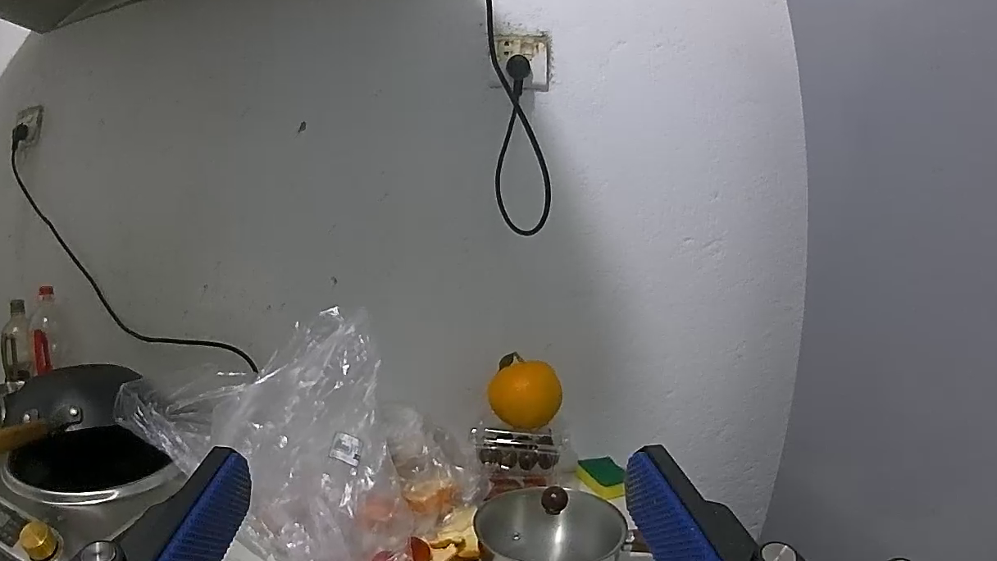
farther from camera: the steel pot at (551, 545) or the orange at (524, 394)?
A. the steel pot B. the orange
B
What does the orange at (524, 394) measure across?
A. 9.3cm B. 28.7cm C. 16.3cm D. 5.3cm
A
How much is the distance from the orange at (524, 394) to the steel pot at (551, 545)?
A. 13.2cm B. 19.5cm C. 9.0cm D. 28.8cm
B
